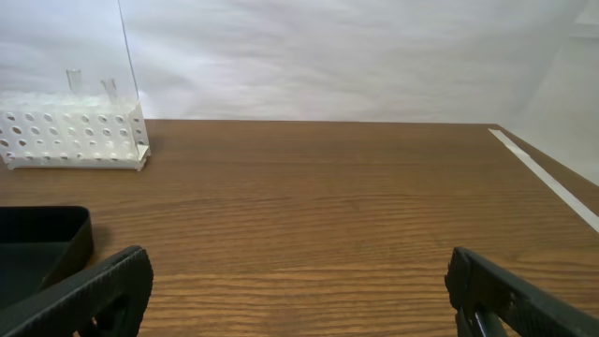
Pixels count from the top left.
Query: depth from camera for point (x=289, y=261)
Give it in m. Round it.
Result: Approximately 0.32 meters.
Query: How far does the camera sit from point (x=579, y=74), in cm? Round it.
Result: That's 64 centimeters.
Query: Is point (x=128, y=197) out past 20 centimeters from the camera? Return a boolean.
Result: true
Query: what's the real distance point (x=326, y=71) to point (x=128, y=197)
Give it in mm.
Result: Best guess: 403 millimeters.
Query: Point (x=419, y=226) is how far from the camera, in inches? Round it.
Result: 15 inches, roughly.
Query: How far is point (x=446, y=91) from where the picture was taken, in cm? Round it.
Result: About 64 centimeters.
